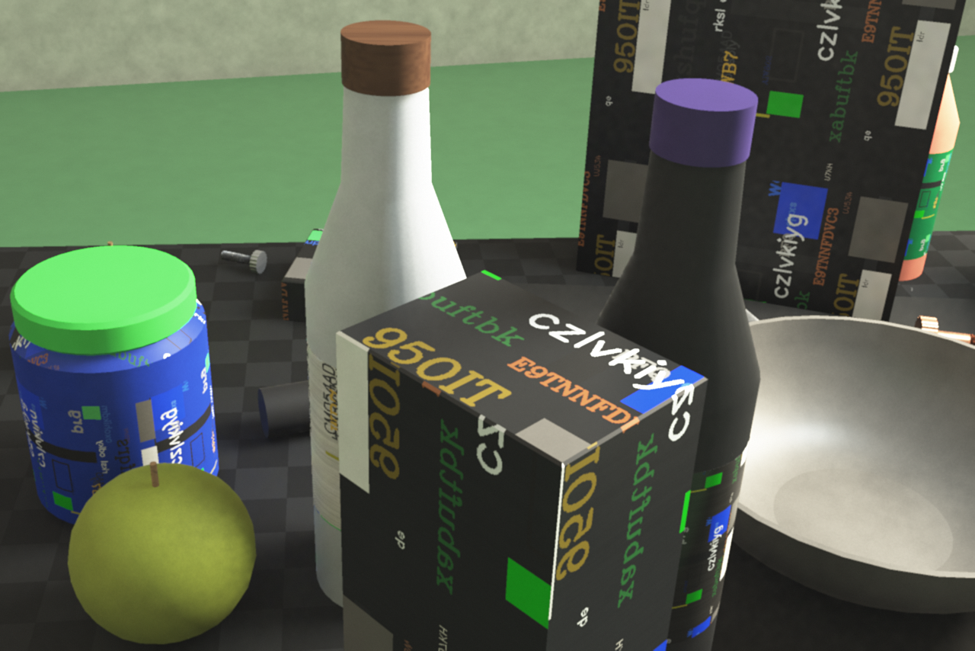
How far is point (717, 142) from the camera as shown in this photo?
1.104ft

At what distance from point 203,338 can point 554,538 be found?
256mm

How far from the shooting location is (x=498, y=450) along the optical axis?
30.2 cm

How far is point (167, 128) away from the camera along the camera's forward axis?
3.340 metres

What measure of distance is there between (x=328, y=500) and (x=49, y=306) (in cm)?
13.8

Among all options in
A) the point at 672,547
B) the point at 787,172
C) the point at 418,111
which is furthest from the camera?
the point at 787,172

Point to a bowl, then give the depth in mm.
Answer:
[863, 463], 575 mm

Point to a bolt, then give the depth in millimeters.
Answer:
[252, 261], 727 millimeters

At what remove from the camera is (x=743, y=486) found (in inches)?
21.72

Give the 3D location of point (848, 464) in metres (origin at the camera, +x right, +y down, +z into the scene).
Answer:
(0.177, 0.068, 0.574)

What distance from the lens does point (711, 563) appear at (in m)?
0.403

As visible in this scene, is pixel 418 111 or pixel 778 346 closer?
pixel 418 111

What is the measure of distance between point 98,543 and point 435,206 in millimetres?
174

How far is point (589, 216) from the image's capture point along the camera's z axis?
0.734 metres

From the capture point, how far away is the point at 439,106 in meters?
3.601

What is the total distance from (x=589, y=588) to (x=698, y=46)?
1.395ft

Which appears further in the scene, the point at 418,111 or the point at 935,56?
the point at 935,56

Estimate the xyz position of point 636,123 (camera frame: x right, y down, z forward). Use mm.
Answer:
(89, -120, 698)

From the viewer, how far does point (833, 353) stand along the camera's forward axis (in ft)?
1.958
